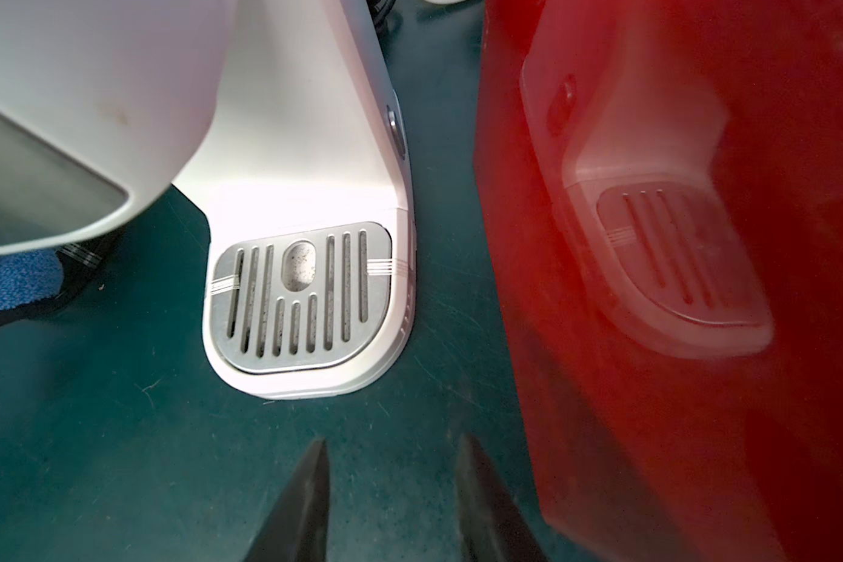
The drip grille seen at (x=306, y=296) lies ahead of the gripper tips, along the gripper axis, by 4.8in.
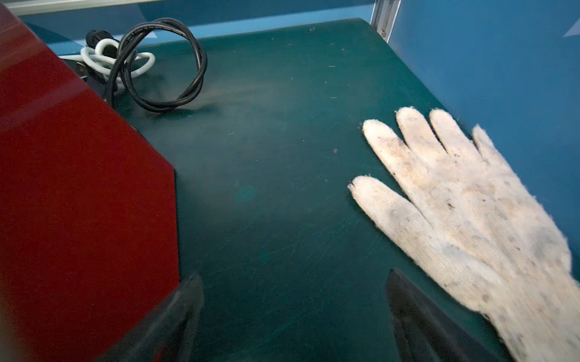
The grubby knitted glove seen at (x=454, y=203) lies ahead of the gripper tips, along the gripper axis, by 3.5in.
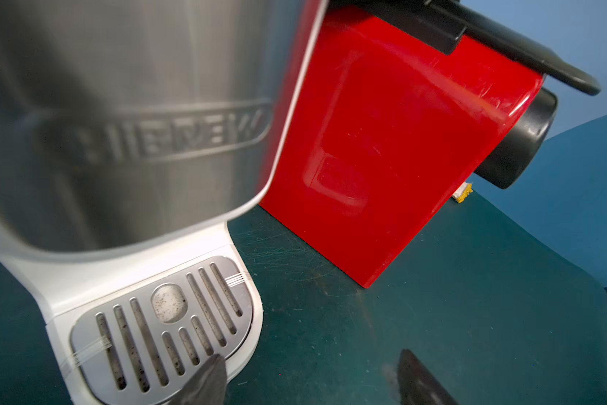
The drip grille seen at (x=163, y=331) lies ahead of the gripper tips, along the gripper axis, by 1.4in.
